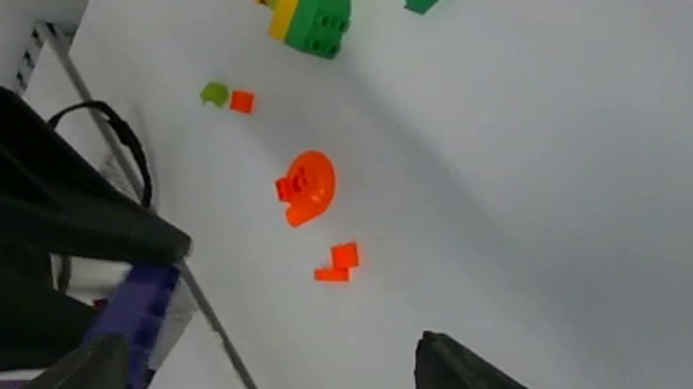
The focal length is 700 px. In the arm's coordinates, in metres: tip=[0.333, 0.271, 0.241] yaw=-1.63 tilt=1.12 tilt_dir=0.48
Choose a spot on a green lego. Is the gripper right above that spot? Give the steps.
Green lego: at (319, 22)
Where the gripper would land: (670, 297)
Gap right in the picture ≈ -0.195 m
Gap up in the picture ≈ 0.174 m
Picture right, in the arm's axes = (cos(yaw), sin(yaw)) = (cos(-1.63), sin(-1.63)) = (-0.059, -0.998)
Picture up, in the arm's axes = (-sin(yaw), cos(yaw)) = (0.998, -0.059)
Move = gap right × picture right + gap up × picture up = -0.195 × (-0.059, -0.998) + 0.174 × (0.998, -0.059) = (0.185, 0.184) m
Goal = tip + move = (0.333, 0.271) + (0.185, 0.184) = (0.518, 0.455) m
Length of the move = √(0.185² + 0.184²) = 0.261 m
Lined up (within 0.02 m)? 0.261 ≥ 0.02, so no
